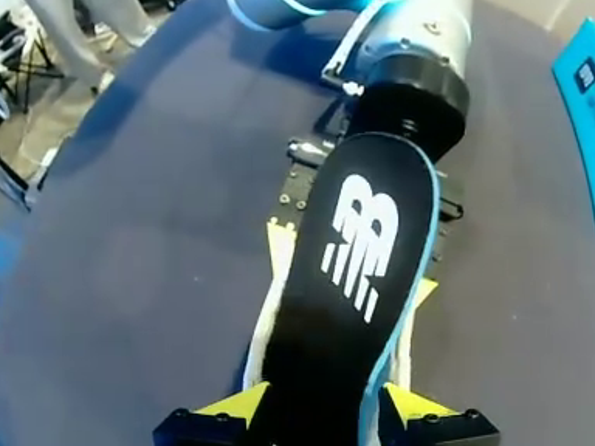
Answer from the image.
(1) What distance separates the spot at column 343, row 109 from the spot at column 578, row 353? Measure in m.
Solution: approximately 0.35 m
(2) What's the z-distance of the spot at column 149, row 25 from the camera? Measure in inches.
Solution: approximately 52 in
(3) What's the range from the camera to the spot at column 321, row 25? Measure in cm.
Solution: approximately 40 cm
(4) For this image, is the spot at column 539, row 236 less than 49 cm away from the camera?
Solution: yes
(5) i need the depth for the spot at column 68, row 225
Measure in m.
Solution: approximately 0.26 m
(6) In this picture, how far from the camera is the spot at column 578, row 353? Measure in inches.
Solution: approximately 8 in
